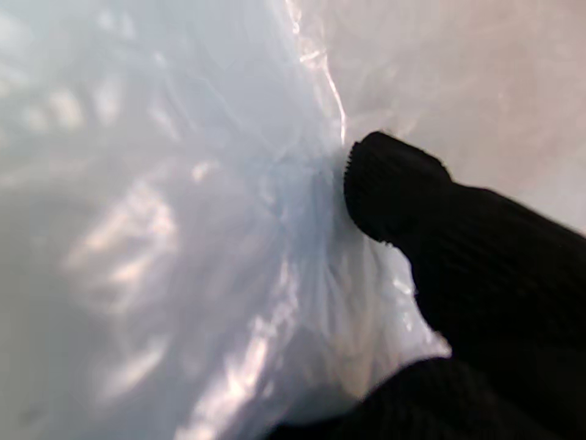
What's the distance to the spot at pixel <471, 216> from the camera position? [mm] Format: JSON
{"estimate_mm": 64}
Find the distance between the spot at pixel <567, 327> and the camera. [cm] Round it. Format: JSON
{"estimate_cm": 5}
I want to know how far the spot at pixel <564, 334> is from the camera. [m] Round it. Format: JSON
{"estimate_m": 0.05}
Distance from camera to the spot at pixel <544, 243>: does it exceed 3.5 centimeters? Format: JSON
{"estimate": true}
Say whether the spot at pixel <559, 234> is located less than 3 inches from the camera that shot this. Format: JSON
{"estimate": true}
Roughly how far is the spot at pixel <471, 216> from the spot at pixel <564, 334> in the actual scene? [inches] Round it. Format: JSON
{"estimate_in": 1}
